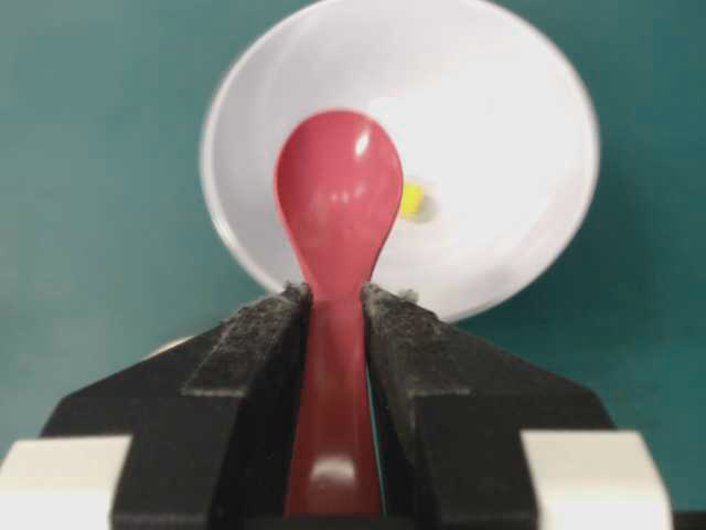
Given pixel <116, 181> and pixel <274, 45>, return the one farther from the camera.
pixel <116, 181>
Given pixel <391, 457> and pixel <609, 278>, return the one farther from the camera.
pixel <609, 278>
Given pixel <327, 463> and the block at <413, 200>, return the one farther from the camera.
block at <413, 200>
Given pixel <170, 501> and pixel <686, 209>, return the one farther from the camera.
pixel <686, 209>
how far is it the block at <413, 200> to pixel <609, 278>
Report lengths in centimeters.
10.0
